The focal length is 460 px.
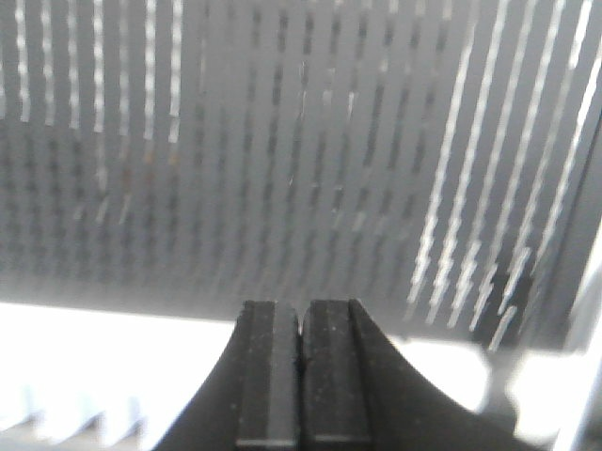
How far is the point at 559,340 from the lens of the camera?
32.9 centimetres

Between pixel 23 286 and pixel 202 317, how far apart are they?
0.435 ft

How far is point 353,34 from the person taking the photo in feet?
0.925

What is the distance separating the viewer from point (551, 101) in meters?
0.284

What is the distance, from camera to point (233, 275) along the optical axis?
1.106 feet

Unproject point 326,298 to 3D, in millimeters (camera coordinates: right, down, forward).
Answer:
(21, 64, 339)

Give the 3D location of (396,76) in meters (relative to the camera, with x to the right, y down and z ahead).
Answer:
(0.060, -0.082, 0.287)

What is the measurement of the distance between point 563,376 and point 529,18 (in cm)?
24.6

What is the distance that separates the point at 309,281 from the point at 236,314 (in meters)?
0.061

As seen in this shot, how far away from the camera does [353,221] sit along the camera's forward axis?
12.58 inches

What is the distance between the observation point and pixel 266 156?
0.308m

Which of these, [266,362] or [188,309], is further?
[188,309]

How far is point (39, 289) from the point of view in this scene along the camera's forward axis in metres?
0.346

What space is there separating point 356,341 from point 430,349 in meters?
0.274

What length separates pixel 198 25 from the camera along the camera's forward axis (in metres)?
0.285

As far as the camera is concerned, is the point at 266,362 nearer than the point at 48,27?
Yes

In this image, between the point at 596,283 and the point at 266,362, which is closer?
the point at 266,362

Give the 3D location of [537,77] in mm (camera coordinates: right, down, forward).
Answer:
(143, -80, 281)

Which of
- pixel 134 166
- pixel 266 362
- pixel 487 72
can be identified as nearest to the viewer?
pixel 266 362

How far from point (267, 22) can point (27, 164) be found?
0.613 feet

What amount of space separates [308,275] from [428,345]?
0.102 m

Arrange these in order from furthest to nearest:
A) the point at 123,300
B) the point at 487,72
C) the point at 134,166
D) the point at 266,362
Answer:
the point at 123,300 > the point at 134,166 > the point at 487,72 > the point at 266,362

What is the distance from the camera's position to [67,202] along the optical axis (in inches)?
12.79
